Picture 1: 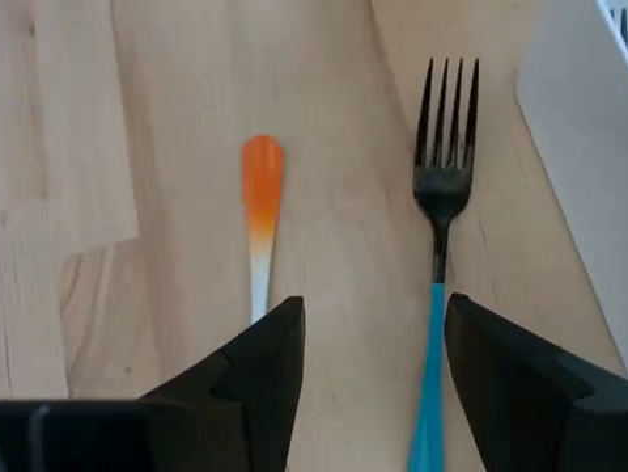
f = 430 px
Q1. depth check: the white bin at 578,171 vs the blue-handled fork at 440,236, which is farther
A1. Measured from the camera, the farther of the white bin at 578,171 and the blue-handled fork at 440,236 is the blue-handled fork.

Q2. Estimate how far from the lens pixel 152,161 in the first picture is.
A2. The camera is separated from pixel 152,161 in the first picture by 21.9 cm.

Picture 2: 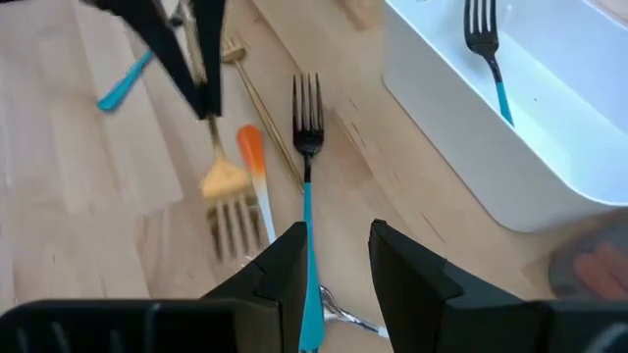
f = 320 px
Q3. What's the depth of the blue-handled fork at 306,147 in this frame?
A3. The blue-handled fork at 306,147 is at a depth of 25.9 cm.

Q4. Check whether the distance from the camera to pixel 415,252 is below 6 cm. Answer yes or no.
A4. No.

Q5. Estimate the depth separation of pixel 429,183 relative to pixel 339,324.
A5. Compared with pixel 339,324, pixel 429,183 is farther from the lens by 3.5 cm.

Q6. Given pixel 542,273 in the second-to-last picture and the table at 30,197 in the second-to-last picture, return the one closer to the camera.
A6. Between pixel 542,273 in the second-to-last picture and the table at 30,197 in the second-to-last picture, the lens is nearest to pixel 542,273 in the second-to-last picture.

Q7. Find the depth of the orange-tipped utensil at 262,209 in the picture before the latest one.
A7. The depth of the orange-tipped utensil at 262,209 in the picture before the latest one is 19.9 cm.

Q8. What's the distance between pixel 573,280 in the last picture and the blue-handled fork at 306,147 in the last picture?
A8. distance from pixel 573,280 in the last picture to the blue-handled fork at 306,147 in the last picture is roughly 20.0 cm

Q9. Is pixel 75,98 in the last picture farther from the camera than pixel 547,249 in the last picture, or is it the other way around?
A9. Depth comparison of pixel 75,98 in the last picture and pixel 547,249 in the last picture: the farther is pixel 75,98 in the last picture.

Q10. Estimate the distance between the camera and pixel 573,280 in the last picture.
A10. Measured from the camera, pixel 573,280 in the last picture is 19.8 cm away.

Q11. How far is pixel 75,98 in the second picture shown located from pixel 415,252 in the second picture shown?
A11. The vector from pixel 75,98 in the second picture shown to pixel 415,252 in the second picture shown has a length of 35.8 cm.

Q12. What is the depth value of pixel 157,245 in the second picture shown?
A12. By my estimate, pixel 157,245 in the second picture shown is 23.9 cm from the camera.

